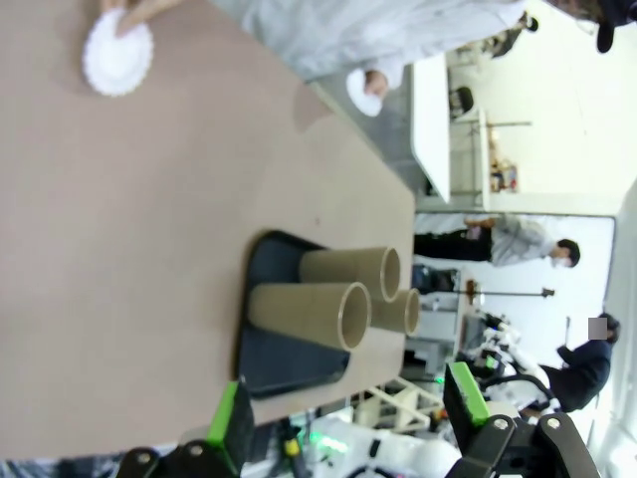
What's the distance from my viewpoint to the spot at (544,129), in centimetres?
Approximately 374.5 centimetres.
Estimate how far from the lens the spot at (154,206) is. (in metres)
The camera is 0.384 metres from the spot at (154,206).
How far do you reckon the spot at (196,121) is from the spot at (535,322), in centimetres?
approx 310.1 centimetres
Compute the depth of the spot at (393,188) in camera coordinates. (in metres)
The camera is 1.017 metres from the spot at (393,188).
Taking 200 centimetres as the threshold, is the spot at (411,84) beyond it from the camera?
No.
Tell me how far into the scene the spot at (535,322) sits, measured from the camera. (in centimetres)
About 266.0 centimetres.
